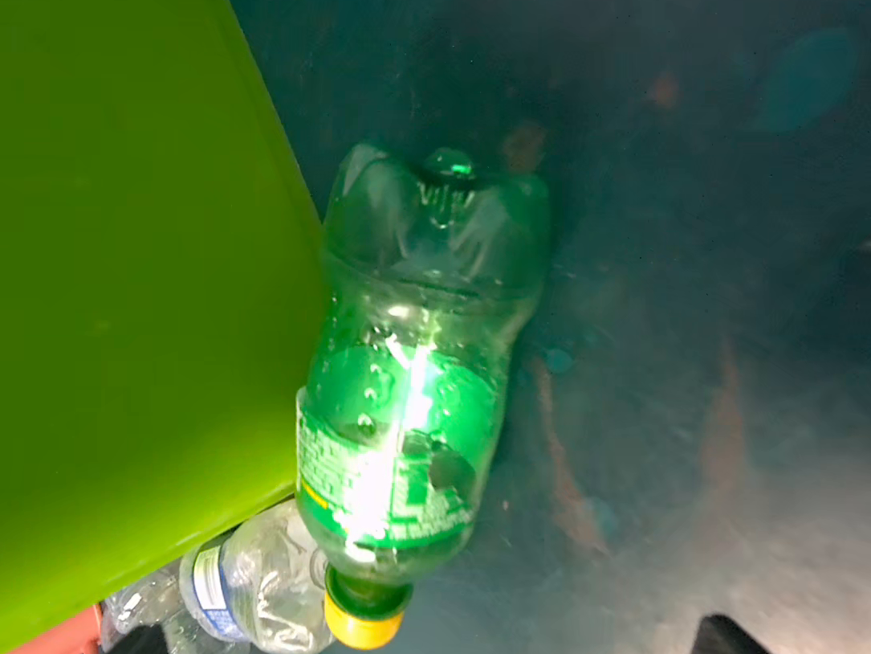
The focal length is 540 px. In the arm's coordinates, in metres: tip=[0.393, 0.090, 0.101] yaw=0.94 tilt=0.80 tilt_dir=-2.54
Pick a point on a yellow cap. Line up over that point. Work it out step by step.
Yellow cap: at (365, 631)
Spot straight below the gripper: (617, 476)
Error right in the picture ≈ -0.066 m
Error up in the picture ≈ -0.062 m
Picture right, in the arm's axes = (cos(yaw), sin(yaw)) = (cos(0.94), sin(0.94)) = (0.590, 0.808)
Picture up, in the arm's axes = (-sin(yaw), cos(yaw)) = (-0.808, 0.590)
Move = error right · picture right + error up · picture up = -0.066 · (0.590, 0.808) + (-0.062) · (-0.808, 0.590) = (0.011, -0.090) m
New position = tip + move = (0.393, 0.090) + (0.011, -0.090) = (0.404, 0.000) m
Length of the move = √(0.011² + (-0.090)²) = 0.091 m
Lined up before the move (within 0.02 m)? 0.091 ≥ 0.02, so no
